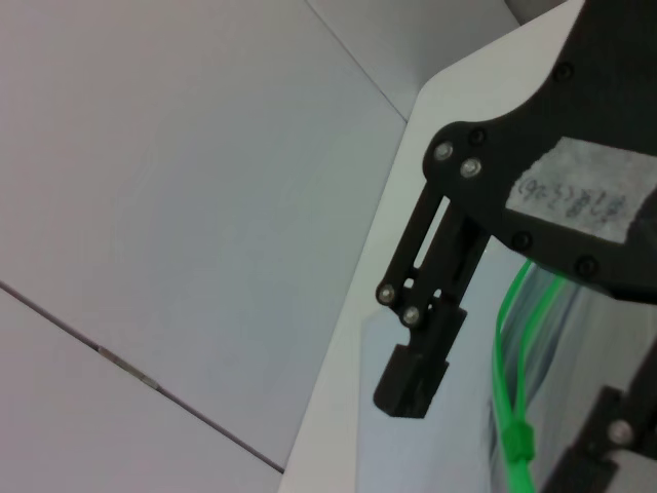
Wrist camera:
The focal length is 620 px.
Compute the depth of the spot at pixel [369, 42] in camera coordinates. About 691 millimetres
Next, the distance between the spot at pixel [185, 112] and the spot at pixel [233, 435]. About 242 millimetres
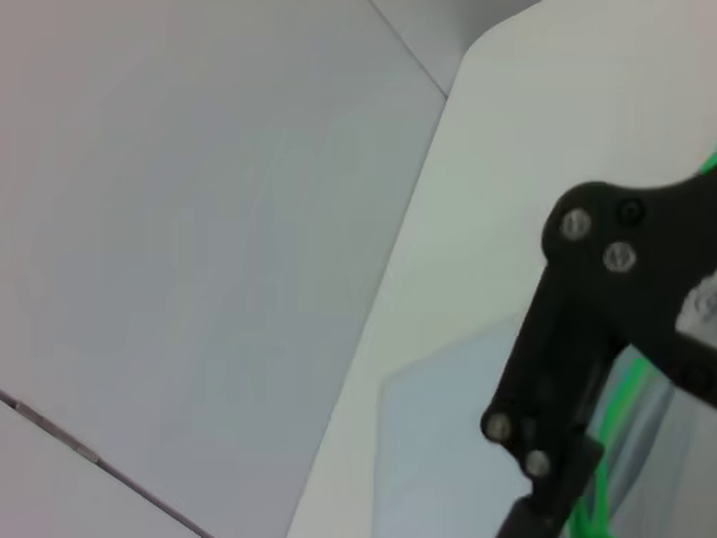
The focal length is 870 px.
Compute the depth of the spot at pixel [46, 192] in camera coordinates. About 415 millimetres
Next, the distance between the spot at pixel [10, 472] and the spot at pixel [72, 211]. About 127 millimetres
